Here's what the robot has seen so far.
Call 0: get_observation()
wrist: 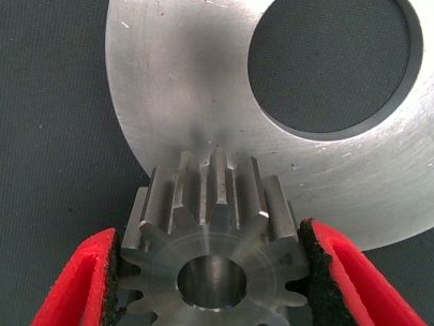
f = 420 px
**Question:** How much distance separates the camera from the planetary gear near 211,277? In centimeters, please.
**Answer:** 9.7 centimetres

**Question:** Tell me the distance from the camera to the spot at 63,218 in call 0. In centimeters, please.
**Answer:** 15.1 centimetres

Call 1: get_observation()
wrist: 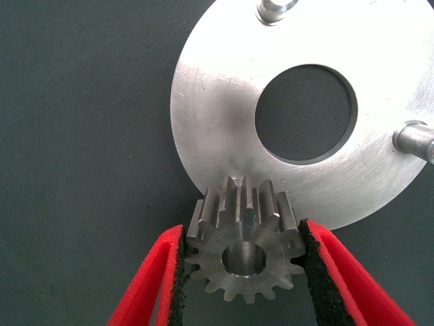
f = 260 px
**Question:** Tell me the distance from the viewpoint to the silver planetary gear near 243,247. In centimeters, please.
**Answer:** 9.6 centimetres

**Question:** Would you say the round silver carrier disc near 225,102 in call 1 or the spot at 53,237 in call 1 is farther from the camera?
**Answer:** The spot at 53,237 in call 1

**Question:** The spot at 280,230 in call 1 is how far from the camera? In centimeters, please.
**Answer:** 8.7 centimetres

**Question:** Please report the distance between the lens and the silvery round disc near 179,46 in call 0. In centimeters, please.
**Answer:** 12.1 centimetres

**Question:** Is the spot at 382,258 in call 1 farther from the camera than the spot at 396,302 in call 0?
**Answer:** Yep

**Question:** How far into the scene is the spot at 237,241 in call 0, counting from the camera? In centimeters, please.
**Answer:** 8.8 centimetres

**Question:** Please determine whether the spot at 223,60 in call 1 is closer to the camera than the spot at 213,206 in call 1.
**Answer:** Nope

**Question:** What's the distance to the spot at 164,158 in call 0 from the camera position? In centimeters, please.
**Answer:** 13.6 centimetres

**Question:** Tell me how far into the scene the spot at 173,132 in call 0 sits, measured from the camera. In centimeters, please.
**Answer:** 13.2 centimetres

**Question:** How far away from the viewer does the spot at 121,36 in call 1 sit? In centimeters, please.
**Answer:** 12.8 centimetres

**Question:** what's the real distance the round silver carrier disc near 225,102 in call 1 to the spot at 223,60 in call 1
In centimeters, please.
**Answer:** 1.9 centimetres

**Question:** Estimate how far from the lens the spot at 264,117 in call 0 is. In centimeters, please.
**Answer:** 13.1 centimetres

